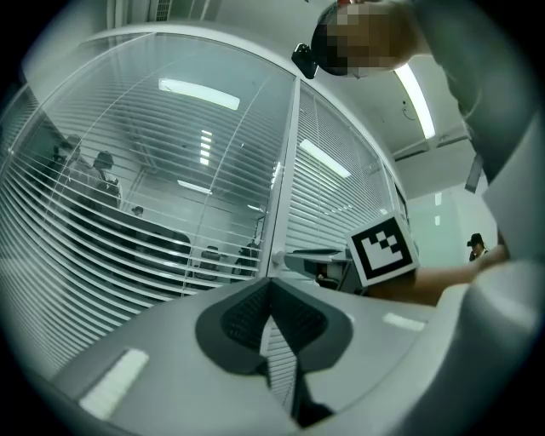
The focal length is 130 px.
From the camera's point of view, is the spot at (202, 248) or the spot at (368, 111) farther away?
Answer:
the spot at (368, 111)
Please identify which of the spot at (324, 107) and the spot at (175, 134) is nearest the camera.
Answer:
the spot at (175, 134)
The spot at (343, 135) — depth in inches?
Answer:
27.0 in
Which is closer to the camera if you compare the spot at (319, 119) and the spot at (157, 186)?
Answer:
the spot at (157, 186)
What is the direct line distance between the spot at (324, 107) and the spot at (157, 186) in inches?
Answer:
40.0 in
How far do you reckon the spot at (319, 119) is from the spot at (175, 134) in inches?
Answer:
27.1 in
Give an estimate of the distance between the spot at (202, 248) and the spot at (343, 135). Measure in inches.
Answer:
37.4 in
